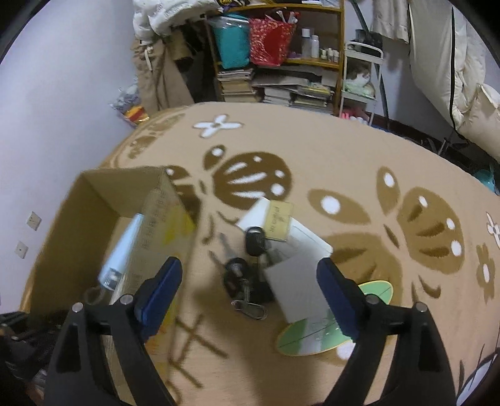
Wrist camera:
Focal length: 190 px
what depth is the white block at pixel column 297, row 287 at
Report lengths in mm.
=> Approx. 162 millimetres.
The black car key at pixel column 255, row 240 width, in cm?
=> Approx. 2.4 centimetres.
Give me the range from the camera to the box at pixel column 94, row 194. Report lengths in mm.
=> Approx. 197 millimetres.
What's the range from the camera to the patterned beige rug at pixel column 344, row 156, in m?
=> Approx. 0.289 metres.
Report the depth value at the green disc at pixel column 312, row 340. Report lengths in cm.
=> Approx. 15.4 centimetres.
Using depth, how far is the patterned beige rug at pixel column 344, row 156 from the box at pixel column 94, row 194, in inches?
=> Approx. 15.2 inches.
